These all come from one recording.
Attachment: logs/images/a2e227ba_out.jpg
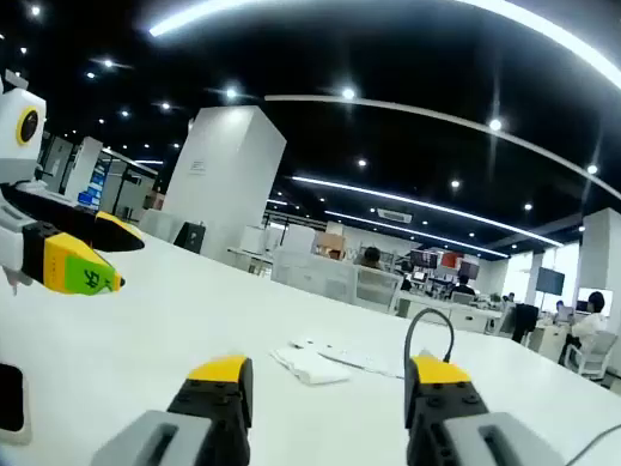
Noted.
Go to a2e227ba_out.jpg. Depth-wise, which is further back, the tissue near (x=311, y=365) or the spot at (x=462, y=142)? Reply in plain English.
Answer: I think the spot at (x=462, y=142).
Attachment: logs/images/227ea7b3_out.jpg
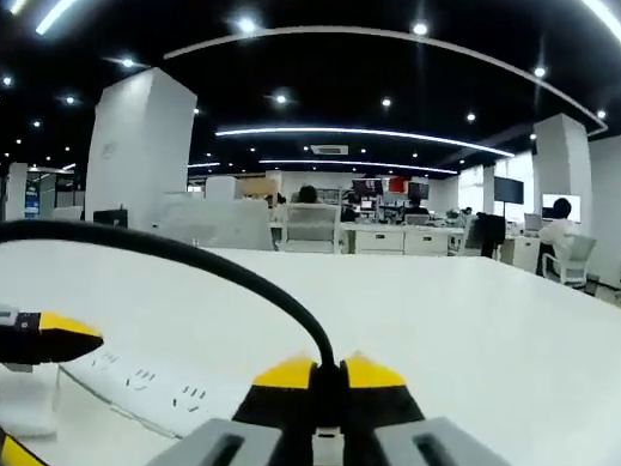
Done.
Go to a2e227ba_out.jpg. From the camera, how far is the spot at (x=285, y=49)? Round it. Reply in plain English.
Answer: It's 2.2 metres away.
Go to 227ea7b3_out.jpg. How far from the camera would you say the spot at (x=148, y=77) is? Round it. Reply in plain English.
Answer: About 1.9 metres.
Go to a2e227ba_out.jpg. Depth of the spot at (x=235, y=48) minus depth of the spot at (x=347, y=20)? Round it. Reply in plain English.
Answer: Roughly 0.6 metres farther from the camera.
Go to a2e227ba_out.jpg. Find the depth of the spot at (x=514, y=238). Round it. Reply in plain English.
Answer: Its depth is about 4.4 metres.
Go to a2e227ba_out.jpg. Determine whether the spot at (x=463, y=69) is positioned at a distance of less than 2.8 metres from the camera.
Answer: Yes
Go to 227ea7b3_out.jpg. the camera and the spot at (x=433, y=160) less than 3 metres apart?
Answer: No
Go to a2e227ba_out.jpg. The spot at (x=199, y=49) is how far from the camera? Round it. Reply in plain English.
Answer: It's about 2.2 metres away.
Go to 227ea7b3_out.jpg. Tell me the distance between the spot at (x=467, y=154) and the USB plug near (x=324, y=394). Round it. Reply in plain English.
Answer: Approximately 6.0 metres.
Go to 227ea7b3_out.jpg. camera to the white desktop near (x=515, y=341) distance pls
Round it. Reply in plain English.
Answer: 0.2 metres from the camera.
